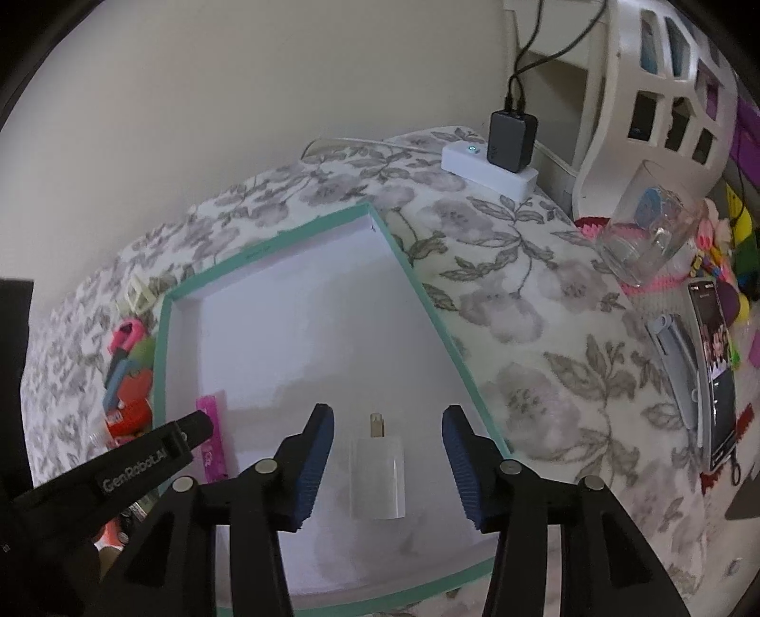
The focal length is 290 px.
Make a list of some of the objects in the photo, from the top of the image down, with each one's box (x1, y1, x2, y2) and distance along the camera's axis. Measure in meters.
1. black power adapter: [487, 110, 538, 173], 0.224 m
2. white power strip: [441, 141, 538, 203], 0.287 m
3. white tray: [154, 206, 507, 616], 0.230 m

